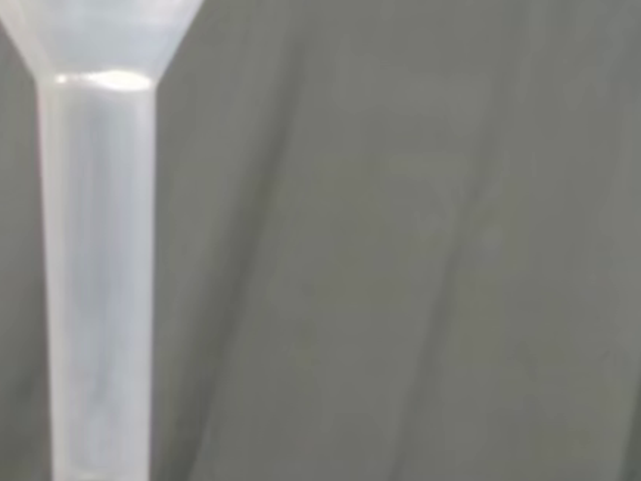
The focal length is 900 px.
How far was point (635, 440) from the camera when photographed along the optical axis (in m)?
0.876

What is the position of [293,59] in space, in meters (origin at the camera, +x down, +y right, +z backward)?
(-0.203, -0.030, -1.013)

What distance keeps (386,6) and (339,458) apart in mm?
494

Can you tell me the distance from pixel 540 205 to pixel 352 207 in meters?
0.196

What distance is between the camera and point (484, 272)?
935mm

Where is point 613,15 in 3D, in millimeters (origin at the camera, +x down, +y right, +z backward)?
(-237, 309, -960)

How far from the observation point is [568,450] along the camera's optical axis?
887 mm

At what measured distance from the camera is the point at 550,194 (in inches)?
36.85

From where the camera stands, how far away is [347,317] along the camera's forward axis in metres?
0.952

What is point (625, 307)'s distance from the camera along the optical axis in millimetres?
902

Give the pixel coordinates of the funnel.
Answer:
(97, 217)

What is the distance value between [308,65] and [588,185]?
0.330m

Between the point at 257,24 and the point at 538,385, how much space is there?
50.3 centimetres

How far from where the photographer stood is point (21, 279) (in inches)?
40.58

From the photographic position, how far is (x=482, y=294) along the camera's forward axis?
0.931 m
